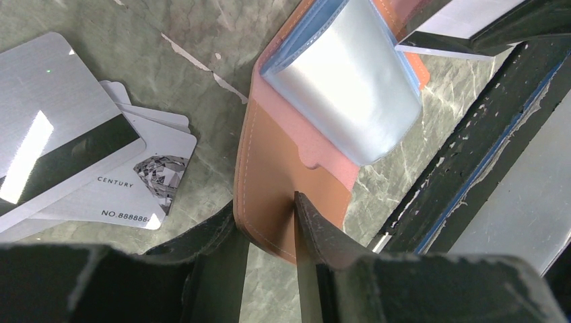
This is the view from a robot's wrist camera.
Please tell me whether point (471, 36) or point (297, 225) is farther from the camera.
(A) point (471, 36)
(B) point (297, 225)
Answer: (A)
How far are point (471, 36) and point (297, 225) from each other?
(A) 6 in
(B) 4 in
Answer: (A)
Relative to the camera, is point (487, 177) nearer than point (184, 75)?
(A) Yes
(B) No
Answer: (B)
In terms of depth, which comes first from the camera: point (480, 200) or point (419, 171)?
(A) point (419, 171)
(B) point (480, 200)
Answer: (A)
How far is point (420, 115) from where the picture was taken?
(A) 18 in
(B) 9 in
(C) 4 in
(D) 38 in
Answer: (B)
